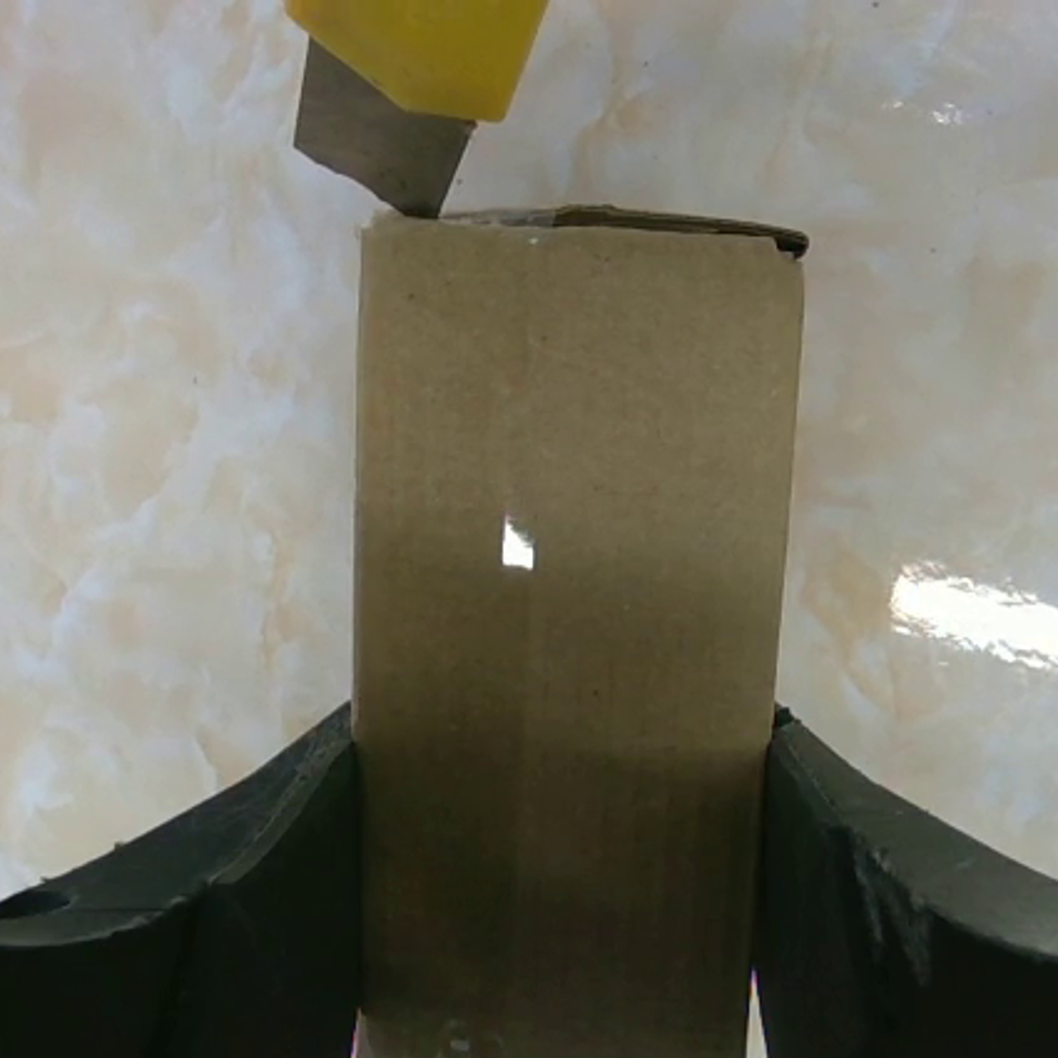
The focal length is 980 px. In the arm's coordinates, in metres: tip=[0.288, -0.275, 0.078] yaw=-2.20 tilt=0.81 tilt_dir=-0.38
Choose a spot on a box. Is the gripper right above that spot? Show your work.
Box: at (581, 372)
Spot straight below the gripper: (559, 724)
Error right in the picture ≈ 0.011 m
Error up in the picture ≈ 0.048 m
Picture right, in the arm's axes = (cos(yaw), sin(yaw)) = (cos(-2.20), sin(-2.20)) = (-0.589, -0.808)
Picture up, in the arm's axes = (-sin(yaw), cos(yaw)) = (0.808, -0.589)
Move = error right × picture right + error up × picture up = 0.011 × (-0.589, -0.808) + 0.048 × (0.808, -0.589) = (0.032, -0.037) m
Goal = tip + move = (0.288, -0.275) + (0.032, -0.037) = (0.320, -0.312) m
Distance to move = √(0.032² + (-0.037)²) = 0.049 m
Lined up (within 0.02 m)? 0.049 ≥ 0.02, so no
